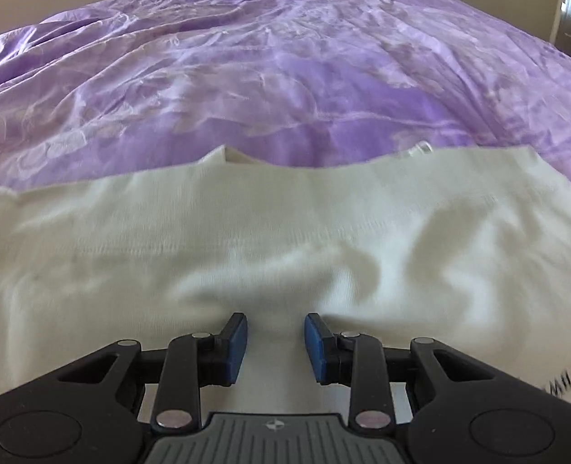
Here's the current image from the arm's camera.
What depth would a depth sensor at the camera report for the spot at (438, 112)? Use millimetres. 270 millimeters.
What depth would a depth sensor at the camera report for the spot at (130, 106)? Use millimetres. 252 millimeters.
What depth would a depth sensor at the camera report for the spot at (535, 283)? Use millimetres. 155 millimeters.
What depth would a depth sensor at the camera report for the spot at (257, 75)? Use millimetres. 305 millimeters.
